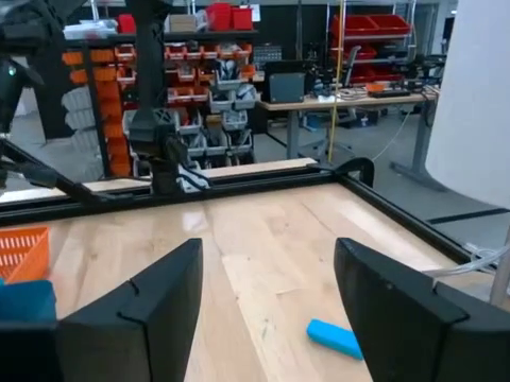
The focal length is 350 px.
Question: how much do we shift the wrist sideways to center the fingers on the blue eraser at column 326, row 334
a. left 8.0cm
b. right 8.0cm
Answer: b

Question: if the hand moves 13cm straight ahead, does it still fall short of the blue eraser at column 326, row 334
a. Yes
b. No
Answer: a

Question: How should the TCP move vertically in its camera image, up or down, to point straight at the blue eraser at column 326, row 334?
a. down
b. up
Answer: a

